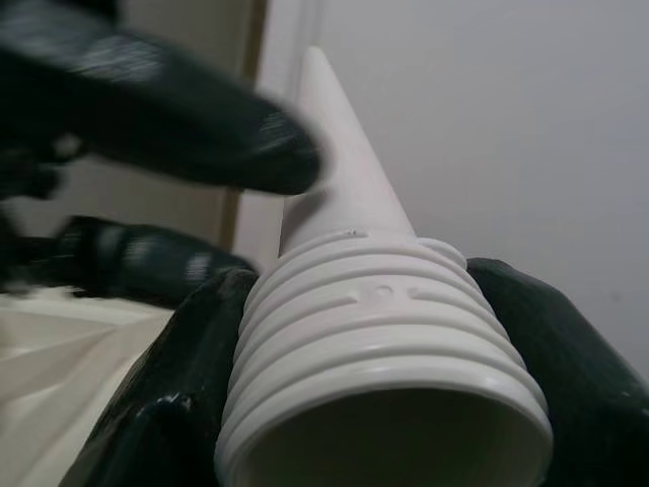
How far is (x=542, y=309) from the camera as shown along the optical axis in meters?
0.066

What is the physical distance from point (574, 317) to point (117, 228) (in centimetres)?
12.6

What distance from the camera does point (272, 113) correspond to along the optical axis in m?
0.081

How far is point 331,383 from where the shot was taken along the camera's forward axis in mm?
51

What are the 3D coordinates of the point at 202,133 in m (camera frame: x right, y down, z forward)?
(-0.022, -0.019, 0.075)

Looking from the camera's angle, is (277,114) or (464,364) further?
(277,114)

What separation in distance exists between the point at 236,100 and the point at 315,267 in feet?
0.117

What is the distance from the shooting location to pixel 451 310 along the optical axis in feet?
0.193

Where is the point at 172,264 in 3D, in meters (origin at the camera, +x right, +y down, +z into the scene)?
(-0.047, 0.008, 0.127)

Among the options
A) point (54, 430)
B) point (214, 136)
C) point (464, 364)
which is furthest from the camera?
point (54, 430)

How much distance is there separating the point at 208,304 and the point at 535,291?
0.057 meters

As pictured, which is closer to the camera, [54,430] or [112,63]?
[112,63]

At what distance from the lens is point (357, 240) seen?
6.9 cm

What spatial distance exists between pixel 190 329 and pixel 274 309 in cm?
1.4

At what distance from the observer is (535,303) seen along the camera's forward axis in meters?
0.067

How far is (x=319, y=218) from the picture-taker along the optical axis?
0.093m

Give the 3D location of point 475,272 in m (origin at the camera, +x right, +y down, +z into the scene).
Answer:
(0.029, 0.007, 0.080)

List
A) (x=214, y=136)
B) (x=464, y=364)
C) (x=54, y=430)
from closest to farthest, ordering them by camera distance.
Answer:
(x=464, y=364), (x=214, y=136), (x=54, y=430)

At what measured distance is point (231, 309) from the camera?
0.239 ft

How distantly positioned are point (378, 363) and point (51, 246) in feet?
0.372

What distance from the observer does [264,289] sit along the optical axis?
0.233 feet

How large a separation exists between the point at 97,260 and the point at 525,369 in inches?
4.66
